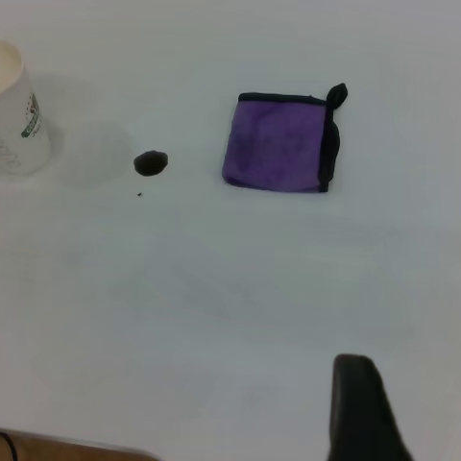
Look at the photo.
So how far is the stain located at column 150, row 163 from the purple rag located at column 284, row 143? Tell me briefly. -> I'd say 0.141 metres.
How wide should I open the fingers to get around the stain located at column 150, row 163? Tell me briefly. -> 0.035 metres
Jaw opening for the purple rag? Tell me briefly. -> Probably around 0.113 metres.
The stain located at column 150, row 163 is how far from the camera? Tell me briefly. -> Somewhere near 0.609 metres.
